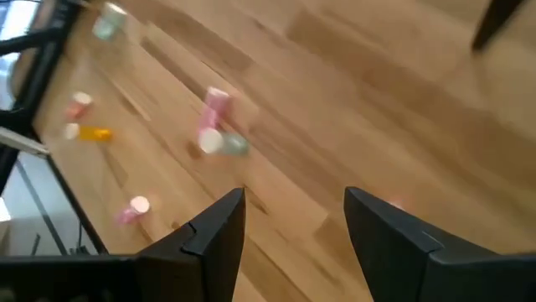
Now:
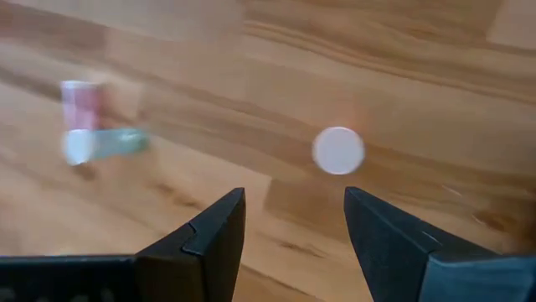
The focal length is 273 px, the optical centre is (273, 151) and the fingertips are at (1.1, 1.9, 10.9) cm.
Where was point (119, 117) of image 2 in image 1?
[234, 124]
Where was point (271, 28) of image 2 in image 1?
[371, 109]
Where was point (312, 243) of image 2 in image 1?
[341, 277]
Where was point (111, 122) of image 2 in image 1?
[228, 125]
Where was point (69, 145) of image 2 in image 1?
[202, 137]
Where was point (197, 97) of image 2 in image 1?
[296, 134]
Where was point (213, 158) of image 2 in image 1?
[290, 182]
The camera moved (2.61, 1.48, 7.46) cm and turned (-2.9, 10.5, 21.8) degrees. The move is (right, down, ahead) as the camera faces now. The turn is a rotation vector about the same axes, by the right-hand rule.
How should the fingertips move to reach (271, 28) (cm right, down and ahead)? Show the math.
In image 1: (371, 109)
Lens distortion: small
Corrected for the turn = (371, 109) rotated by (2.9, -10.5, -21.8) degrees = (295, 74)
Parallax in y = 74 - 28 = 46 px
Pixels from centre = 74 - 151 = -77 px
Depth = (focal length × move down - pixels from centre × move ahead) / parallax = (273 × 1.48 - (-77) × 7.46) / 46 = (404.04 - (-574.42)) / 46 = 978.46 / 46 = 21.3 cm
Right of the camera = (x - centre x) × depth / focal length = (271 - 273) × 21.3 / 273 = -0.2 cm
Down from the camera = (y - centre y) × depth / focal length = (28 - 151) × 21.3 / 273 = -9.6 cm
From the fingertips = (right, down, depth) - fingertips = (-0.2, -9.6, 21.3) - (1.1, 1.9, 10.9) = (-1.3, -11.5, 10.4) cm
Between the fingers? no
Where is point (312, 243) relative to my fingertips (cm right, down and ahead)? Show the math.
In image 1: (341, 277)
Lens distortion: small
Corrected for the turn = (341, 277) rotated by (2.9, -10.5, -21.8) degrees = (326, 233)
Parallax in x = 326 - 312 = 14 px
Pixels from centre = 326 - 273 = 53 px
Depth = (focal length × move right - pixels from centre × move ahead) / parallax = (273 × 2.61 - 53 × 7.46) / 14 = (712.53 - 395.38) / 14 = 317.15 / 14 = 22.7 cm
Right of the camera = (x - centre x) × depth / focal length = (312 - 273) × 22.7 / 273 = 3.2 cm
Down from the camera = (y - centre y) × depth / focal length = (243 - 151) × 22.7 / 273 = 7.6 cm
From the fingertips = (right, down, depth) - fingertips = (3.2, 7.6, 22.7) - (1.1, 1.9, 10.9) = (2.1, 5.7, 11.8) cm
Between the fingers? no
